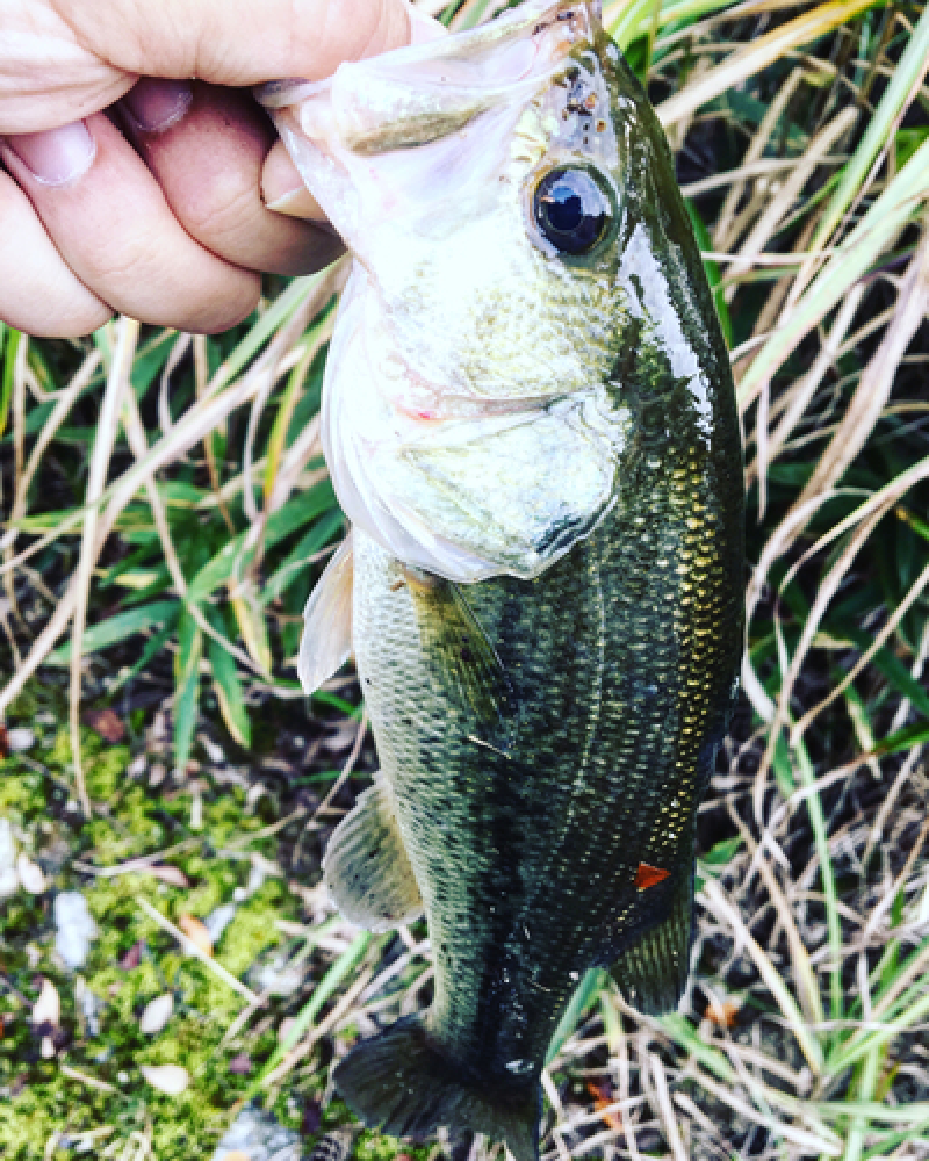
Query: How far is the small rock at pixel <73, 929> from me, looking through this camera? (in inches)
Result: Roughly 13.7 in.
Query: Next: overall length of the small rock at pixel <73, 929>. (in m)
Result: Roughly 0.023 m.
